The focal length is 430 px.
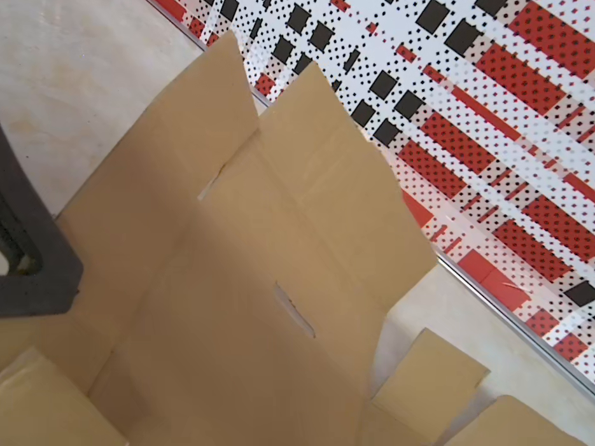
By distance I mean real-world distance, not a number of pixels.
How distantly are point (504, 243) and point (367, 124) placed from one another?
17.3cm

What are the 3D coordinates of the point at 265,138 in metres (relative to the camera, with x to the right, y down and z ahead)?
(-0.019, -0.041, 0.229)

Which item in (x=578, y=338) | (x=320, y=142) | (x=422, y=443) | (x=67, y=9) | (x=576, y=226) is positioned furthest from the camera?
(x=578, y=338)

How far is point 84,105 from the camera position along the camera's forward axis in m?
0.322

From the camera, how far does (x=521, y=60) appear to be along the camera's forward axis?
40.6 centimetres

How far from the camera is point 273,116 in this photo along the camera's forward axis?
230 millimetres

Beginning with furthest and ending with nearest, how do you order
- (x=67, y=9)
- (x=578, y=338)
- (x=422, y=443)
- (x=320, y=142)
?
1. (x=578, y=338)
2. (x=67, y=9)
3. (x=422, y=443)
4. (x=320, y=142)

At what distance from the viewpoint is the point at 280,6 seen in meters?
0.468

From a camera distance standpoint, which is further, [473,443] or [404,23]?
[404,23]

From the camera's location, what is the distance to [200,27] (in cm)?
51.5

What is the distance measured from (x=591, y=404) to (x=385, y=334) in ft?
0.664

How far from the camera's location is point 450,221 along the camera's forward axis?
0.489 meters

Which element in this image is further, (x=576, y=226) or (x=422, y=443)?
(x=576, y=226)

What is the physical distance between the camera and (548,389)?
40.1 cm

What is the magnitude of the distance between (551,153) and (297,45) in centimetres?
25.1

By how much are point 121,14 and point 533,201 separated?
0.433 metres

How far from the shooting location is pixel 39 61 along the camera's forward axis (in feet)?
1.068

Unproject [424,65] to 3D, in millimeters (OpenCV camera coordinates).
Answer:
(109, -135, 438)

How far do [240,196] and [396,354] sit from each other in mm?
186

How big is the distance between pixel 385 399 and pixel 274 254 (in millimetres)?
132

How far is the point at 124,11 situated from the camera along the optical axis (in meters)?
0.435

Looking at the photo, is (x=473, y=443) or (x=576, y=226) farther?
(x=576, y=226)

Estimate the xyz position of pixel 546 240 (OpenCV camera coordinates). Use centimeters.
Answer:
(21.9, 1.7, 45.9)
